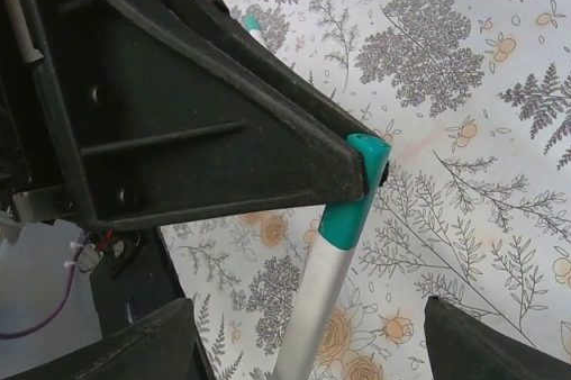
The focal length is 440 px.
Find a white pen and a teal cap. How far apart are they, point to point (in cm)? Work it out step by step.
White pen: pixel (305, 331), depth ≈ 13.8 cm
Teal cap: pixel (350, 207), depth ≈ 12.0 cm
Difference across the image ≈ 3.9 cm
Depth difference = 13.8 − 12.0 = 1.8 cm
Straight-line distance = √(difference across the image² + depth difference²) = √(3.9² + 1.8²) = 4.3 cm
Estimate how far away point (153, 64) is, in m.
0.121
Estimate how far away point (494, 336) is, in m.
0.105
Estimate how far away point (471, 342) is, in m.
0.103
